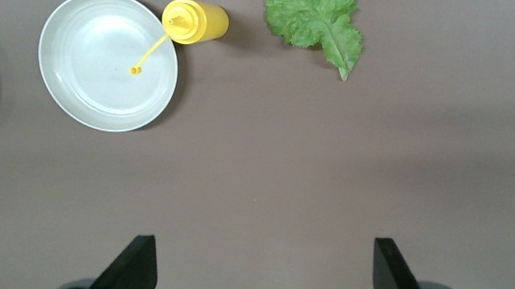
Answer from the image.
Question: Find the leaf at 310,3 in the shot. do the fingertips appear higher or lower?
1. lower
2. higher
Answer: 1

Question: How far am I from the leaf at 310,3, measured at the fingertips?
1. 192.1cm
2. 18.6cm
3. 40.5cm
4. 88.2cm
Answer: 3

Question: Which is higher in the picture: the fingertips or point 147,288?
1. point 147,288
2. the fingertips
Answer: 2

